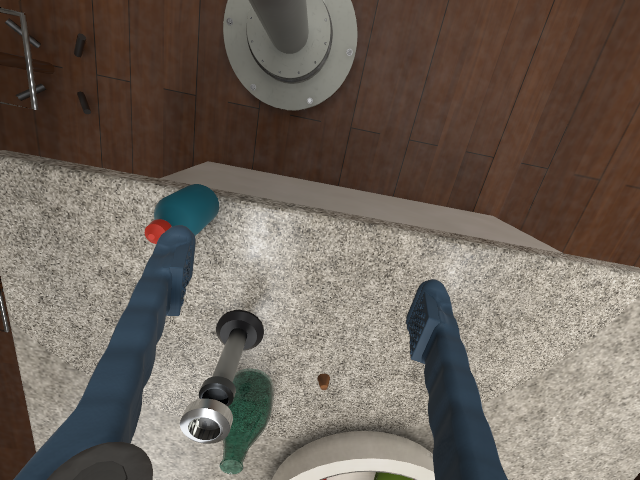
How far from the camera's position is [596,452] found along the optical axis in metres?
0.799

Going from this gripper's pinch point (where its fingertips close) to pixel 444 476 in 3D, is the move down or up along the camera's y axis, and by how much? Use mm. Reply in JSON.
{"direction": "down", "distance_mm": 47}

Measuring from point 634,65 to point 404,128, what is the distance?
100.6 centimetres

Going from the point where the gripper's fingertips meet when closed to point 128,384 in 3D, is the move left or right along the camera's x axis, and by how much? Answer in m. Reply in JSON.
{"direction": "left", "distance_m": 0.041}

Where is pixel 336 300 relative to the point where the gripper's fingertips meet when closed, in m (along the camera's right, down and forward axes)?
(0.041, 0.102, 0.449)

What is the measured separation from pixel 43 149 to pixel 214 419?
164.9cm

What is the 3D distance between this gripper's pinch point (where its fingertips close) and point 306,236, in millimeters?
400

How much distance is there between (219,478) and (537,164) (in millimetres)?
1778

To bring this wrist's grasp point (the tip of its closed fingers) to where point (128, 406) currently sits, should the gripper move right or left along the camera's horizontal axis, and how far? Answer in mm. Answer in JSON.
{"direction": "left", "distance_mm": 39}

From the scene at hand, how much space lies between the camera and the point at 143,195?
1.779 ft

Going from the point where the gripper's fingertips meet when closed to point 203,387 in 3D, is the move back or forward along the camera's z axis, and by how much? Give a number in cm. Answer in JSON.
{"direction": "forward", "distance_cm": 30.6}

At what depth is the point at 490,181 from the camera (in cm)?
149.4

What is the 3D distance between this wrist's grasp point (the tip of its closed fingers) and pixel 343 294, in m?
0.456

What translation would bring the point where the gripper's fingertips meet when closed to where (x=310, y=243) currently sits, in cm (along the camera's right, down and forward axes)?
(-1.1, -1.5, 40.3)

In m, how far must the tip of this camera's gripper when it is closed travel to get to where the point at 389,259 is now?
0.441

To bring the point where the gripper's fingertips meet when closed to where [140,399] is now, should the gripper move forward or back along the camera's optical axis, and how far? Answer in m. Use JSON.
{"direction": "back", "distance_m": 0.088}

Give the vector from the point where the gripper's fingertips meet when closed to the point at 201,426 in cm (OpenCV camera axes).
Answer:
(-17.1, 25.9, 28.3)

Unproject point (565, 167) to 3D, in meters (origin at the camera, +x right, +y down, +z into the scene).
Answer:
(1.186, -0.350, 1.473)

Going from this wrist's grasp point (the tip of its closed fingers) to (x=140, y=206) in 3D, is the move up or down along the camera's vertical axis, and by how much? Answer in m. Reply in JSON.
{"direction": "up", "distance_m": 0.082}

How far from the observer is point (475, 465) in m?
0.079
